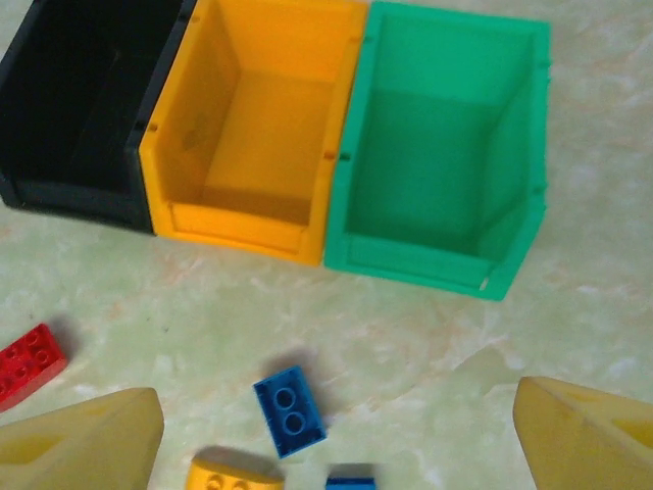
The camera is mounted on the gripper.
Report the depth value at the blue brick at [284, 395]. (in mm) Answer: 257
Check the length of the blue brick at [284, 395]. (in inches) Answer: 1.9
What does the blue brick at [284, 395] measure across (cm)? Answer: 3.3
